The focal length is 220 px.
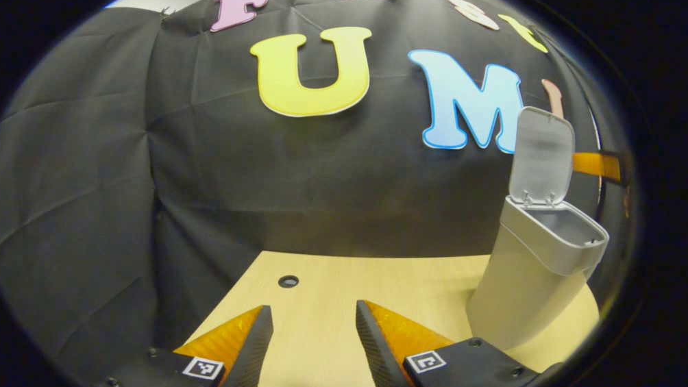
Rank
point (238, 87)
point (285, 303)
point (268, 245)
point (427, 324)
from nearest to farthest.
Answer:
point (427, 324), point (285, 303), point (238, 87), point (268, 245)

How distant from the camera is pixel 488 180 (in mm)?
555

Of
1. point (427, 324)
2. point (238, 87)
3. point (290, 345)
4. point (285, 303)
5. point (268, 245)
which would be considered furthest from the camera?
point (268, 245)

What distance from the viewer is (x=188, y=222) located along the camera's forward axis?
0.69m

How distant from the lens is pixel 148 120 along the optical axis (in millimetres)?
579

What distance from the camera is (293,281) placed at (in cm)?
56.4

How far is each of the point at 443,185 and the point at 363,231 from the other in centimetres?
28.1

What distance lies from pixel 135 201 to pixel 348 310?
82.9 centimetres

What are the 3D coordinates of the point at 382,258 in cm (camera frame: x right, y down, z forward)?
(13.0, 23.4, 67.2)

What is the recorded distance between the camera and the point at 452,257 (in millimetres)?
650

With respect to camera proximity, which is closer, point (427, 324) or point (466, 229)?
point (427, 324)

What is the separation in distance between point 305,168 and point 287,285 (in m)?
0.38

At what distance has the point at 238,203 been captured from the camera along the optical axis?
651 mm

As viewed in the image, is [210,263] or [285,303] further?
[210,263]

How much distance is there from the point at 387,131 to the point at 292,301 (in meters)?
0.56

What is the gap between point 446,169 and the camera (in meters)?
0.57

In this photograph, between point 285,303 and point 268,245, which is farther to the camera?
point 268,245

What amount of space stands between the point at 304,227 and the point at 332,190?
15.6 centimetres

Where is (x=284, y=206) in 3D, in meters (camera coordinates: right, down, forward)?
(-0.177, 0.044, 0.640)

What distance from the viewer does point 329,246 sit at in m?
0.67

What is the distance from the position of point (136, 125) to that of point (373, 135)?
34.01 inches

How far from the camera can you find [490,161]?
21.30 inches

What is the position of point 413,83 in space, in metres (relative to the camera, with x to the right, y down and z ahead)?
(0.208, -0.351, 0.529)
